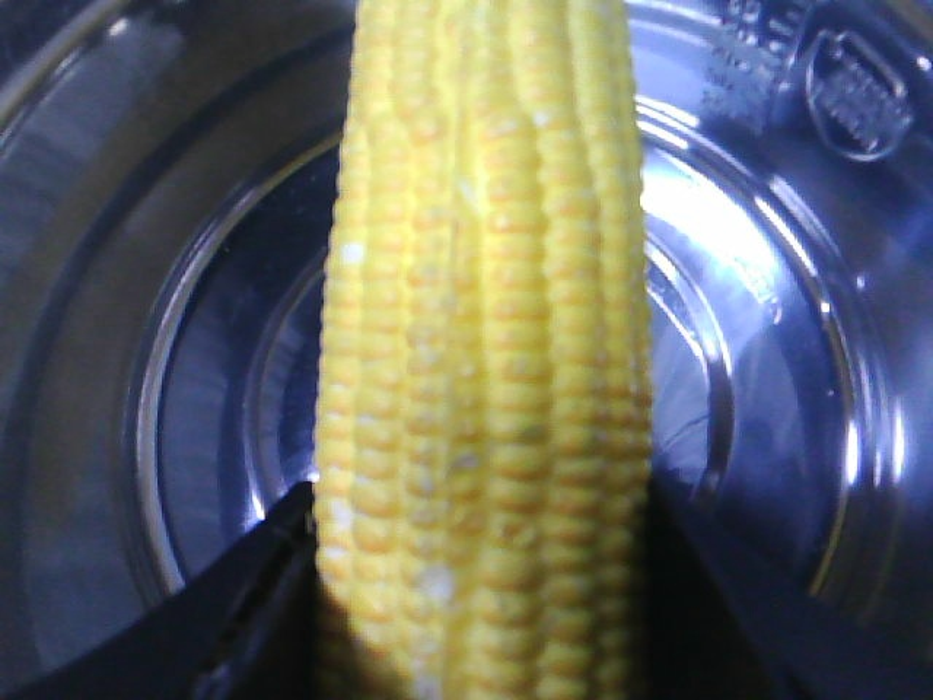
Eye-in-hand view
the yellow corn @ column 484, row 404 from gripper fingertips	4.2 cm
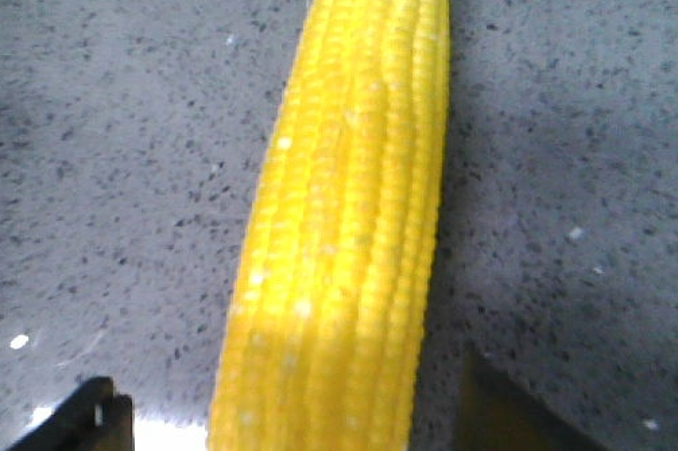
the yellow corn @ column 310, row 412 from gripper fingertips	4.3 cm
